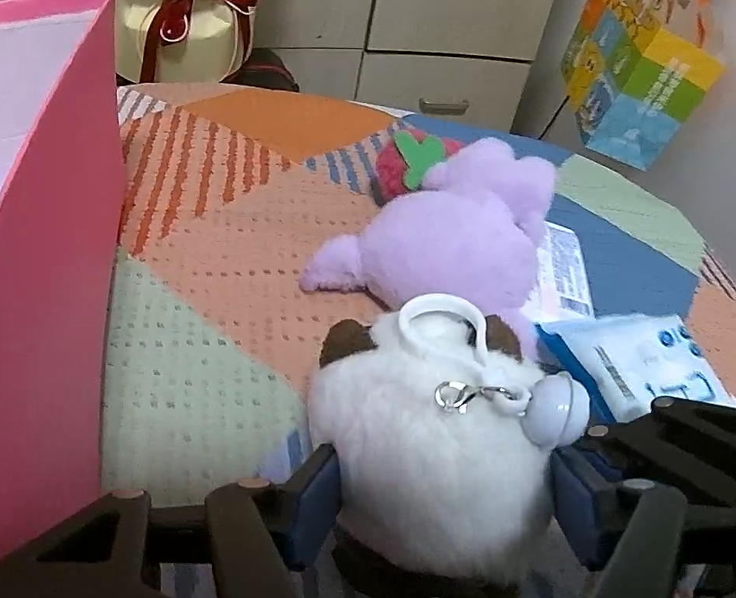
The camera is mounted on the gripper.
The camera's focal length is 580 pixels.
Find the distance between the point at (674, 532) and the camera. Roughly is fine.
~3 inches.

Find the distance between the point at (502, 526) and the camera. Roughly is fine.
~5 inches.

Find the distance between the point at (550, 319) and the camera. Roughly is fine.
~10 inches.

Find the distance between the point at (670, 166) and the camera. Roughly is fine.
~28 inches.

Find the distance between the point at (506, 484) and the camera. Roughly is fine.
~5 inches.

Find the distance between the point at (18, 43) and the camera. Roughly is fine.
~9 inches.

